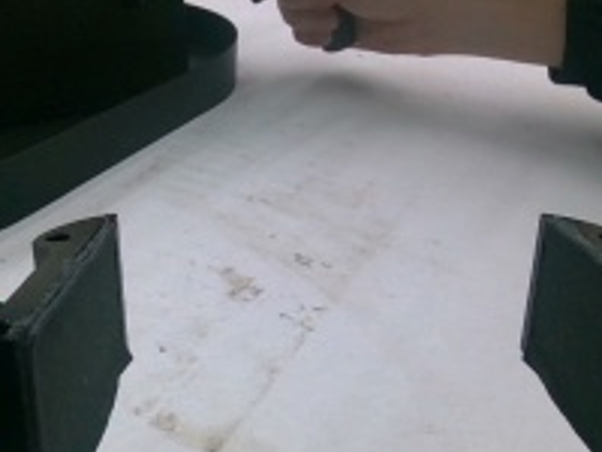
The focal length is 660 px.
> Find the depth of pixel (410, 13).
376 millimeters
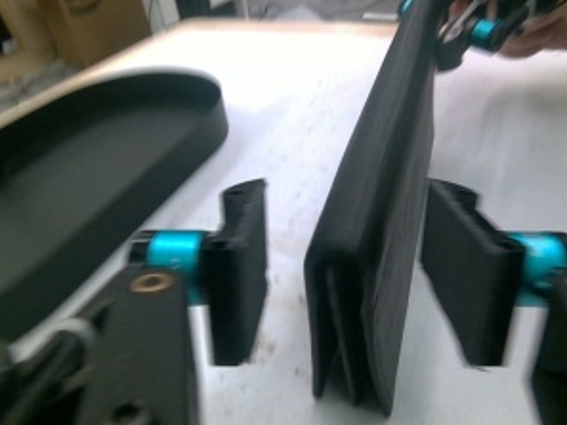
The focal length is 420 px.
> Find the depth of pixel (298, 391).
165 millimeters
